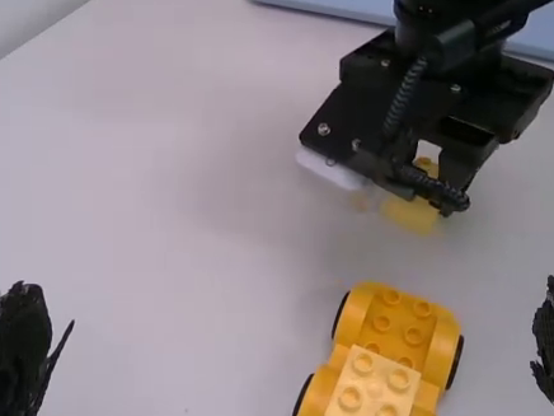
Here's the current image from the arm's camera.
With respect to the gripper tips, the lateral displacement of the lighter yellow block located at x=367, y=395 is 3.3 centimeters to the right.
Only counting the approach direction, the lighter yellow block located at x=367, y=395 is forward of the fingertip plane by 6.6 centimeters.
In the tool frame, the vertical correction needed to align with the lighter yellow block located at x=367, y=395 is 11.4 centimeters down.
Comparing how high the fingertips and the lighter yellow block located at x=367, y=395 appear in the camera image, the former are higher.
